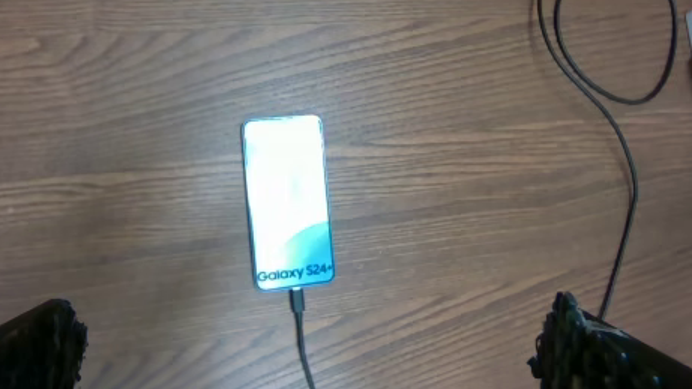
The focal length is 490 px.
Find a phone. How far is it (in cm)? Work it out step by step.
Pixel: (284, 159)
Edges: (280, 118), (294, 286)
Span in the image = √((294 − 280)² + (286 − 118)²) = 169 px
Real span ≈ 15.5 cm
Distance = focal length × real span ÷ span in the image = 490 × 15.5 ÷ 169 = 44.9 cm
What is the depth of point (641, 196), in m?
0.56
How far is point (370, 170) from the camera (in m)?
0.48
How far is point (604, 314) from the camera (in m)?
0.53
